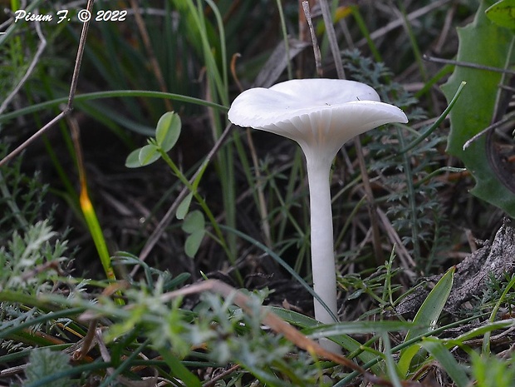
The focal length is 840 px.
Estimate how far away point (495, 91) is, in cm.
19.3
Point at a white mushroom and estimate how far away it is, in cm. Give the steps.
Position in the image: (318, 144)
Edge pixels: (311, 79), (333, 349)
Size in pixels = sqrt((333 - 311)^2 + (349 - 79)^2) = 271 px
Physical size: about 5.4 cm
Depth = focal length * physical size / size in pixels = 840 * 5.4 / 271 = 16.7 cm
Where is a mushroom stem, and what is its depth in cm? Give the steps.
Position in the image: (321, 243)
Edge pixels: (316, 155), (328, 349)
Size in pixels = sqrt((328 - 316)^2 + (349 - 155)^2) = 194 px
Physical size: about 3.9 cm
Depth = focal length * physical size / size in pixels = 840 * 3.9 / 194 = 16.9 cm
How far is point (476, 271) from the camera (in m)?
0.170
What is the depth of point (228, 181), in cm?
21.3
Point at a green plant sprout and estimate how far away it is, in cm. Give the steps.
Position in the image: (182, 213)
Edge pixels: (157, 123), (228, 256)
Size in pixels = sqrt((228 - 157)^2 + (256 - 123)^2) = 151 px
Physical size: about 3.2 cm
Depth = focal length * physical size / size in pixels = 840 * 3.2 / 151 = 17.8 cm
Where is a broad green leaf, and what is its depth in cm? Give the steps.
Position in the image: (427, 317)
Edge pixels: (399, 369), (453, 267)
Size in pixels = sqrt((453 - 399)^2 + (369 - 267)^2) = 115 px
Physical size: about 2.2 cm
Depth = focal length * physical size / size in pixels = 840 * 2.2 / 115 = 16.1 cm
